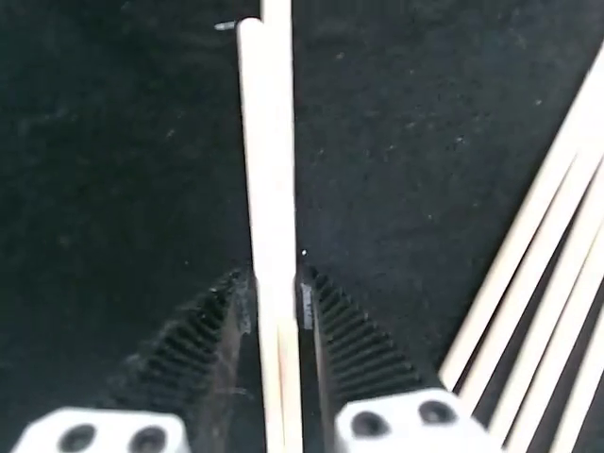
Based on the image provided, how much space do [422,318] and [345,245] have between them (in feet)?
0.107

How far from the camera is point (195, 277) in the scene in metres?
0.117

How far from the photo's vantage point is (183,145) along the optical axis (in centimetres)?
10.5

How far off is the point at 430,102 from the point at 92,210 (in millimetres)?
88

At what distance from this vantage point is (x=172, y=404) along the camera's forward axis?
0.081 m

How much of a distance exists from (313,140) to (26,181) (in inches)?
2.83

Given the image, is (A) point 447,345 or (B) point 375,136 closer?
(B) point 375,136

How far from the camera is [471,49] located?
9.6 centimetres

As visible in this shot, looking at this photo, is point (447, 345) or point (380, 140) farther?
point (447, 345)

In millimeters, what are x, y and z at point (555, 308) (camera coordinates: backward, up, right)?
(-125, -25, 75)

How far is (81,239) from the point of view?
0.113 meters

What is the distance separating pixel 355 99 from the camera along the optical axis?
101 mm

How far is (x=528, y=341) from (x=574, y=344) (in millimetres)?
15

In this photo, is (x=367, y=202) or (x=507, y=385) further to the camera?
(x=507, y=385)

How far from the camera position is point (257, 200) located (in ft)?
0.362

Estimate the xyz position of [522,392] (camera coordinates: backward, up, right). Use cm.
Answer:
(-13.5, -5.4, 7.1)

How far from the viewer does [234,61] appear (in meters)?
0.098

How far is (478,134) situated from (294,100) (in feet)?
0.147

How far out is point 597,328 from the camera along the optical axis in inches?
5.03

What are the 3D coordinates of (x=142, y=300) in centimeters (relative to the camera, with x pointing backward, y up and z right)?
(-11.9, -2.2, -4.3)

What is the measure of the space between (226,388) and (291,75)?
0.240 ft
